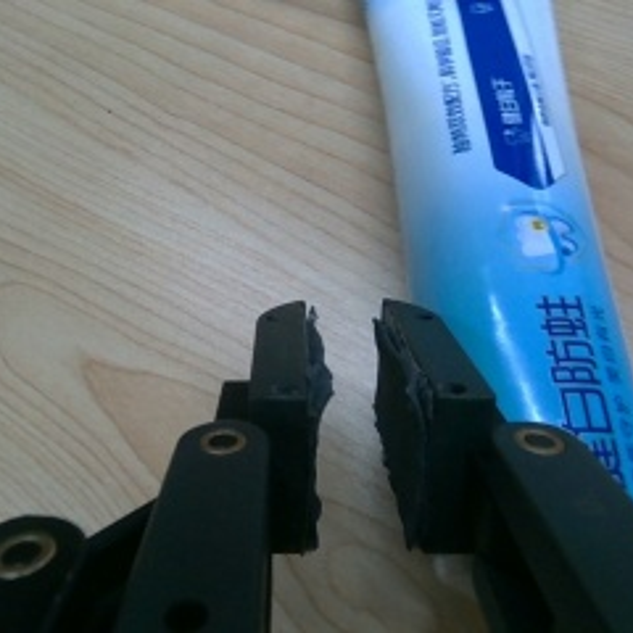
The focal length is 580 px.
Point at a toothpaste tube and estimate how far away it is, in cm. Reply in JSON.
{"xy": [502, 251], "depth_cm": 10.9}
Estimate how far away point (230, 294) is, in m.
0.151
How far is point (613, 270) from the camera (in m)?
0.134
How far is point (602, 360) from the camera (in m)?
0.098
